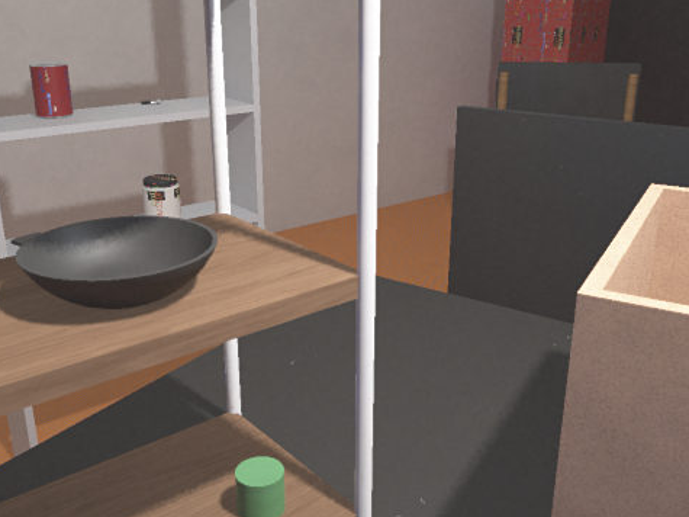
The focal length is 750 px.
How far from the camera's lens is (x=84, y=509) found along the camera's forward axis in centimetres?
54.4

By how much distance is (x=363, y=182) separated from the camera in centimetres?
45.2

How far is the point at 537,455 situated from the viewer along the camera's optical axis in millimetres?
633

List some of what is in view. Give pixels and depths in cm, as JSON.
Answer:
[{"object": "bowl", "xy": [118, 257], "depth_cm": 48.0}, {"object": "cap", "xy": [260, 490], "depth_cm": 51.9}]

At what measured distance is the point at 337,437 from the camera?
656mm

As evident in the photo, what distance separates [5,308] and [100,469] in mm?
212

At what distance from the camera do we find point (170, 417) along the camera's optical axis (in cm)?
68.6

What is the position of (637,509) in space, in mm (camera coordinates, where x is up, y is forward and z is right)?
(-139, 418, 163)

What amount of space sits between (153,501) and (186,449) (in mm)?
66

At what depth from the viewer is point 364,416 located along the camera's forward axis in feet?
1.67

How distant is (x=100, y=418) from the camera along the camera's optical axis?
683 millimetres

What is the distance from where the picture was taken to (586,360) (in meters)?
0.41

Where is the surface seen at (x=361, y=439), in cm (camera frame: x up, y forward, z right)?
(-12.4, 51.4, 1.2)

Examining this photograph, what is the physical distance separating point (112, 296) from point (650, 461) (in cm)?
30.2
